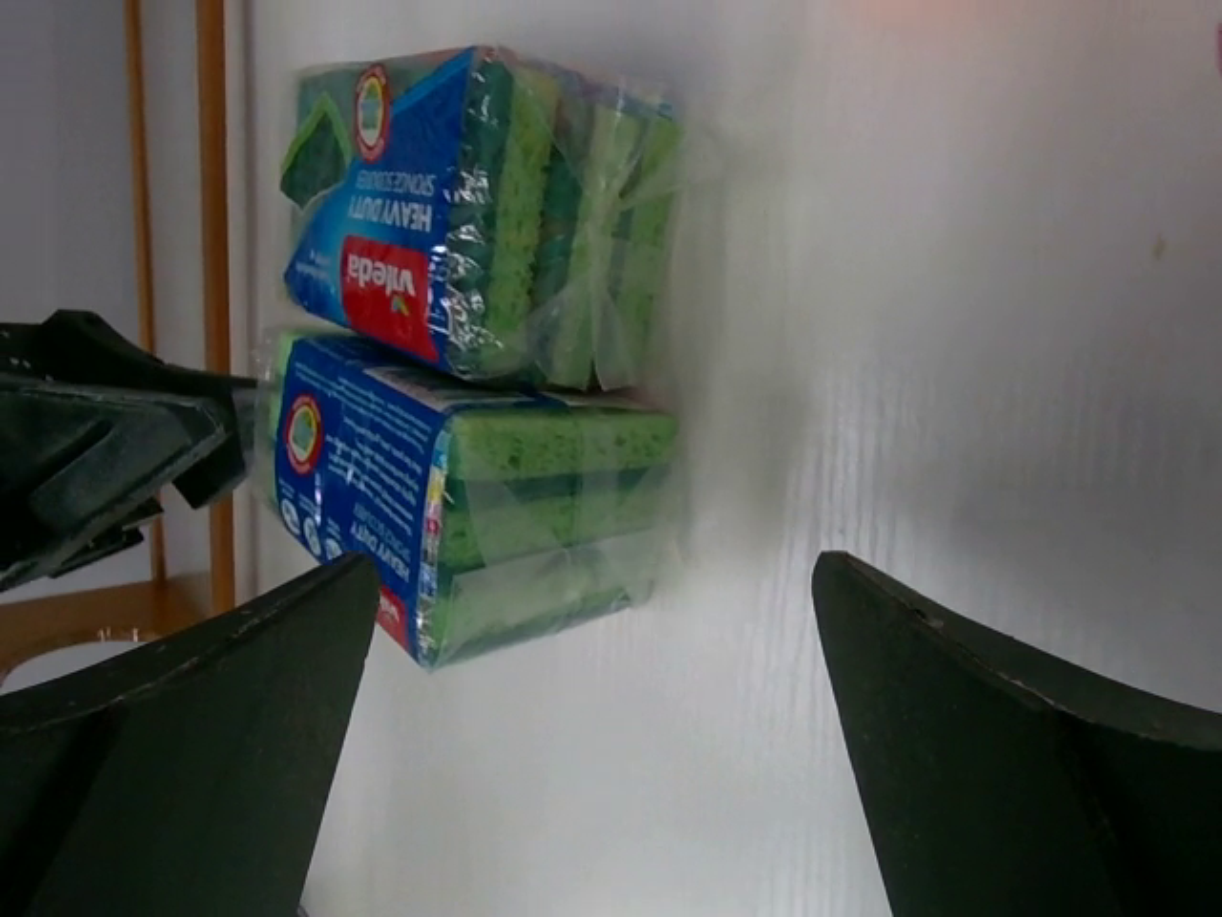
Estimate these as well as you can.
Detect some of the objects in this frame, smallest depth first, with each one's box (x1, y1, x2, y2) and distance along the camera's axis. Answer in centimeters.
green sponge pack: [281, 46, 682, 390]; 16.9 cm
green sponge pack: [262, 334, 676, 669]; 17.3 cm

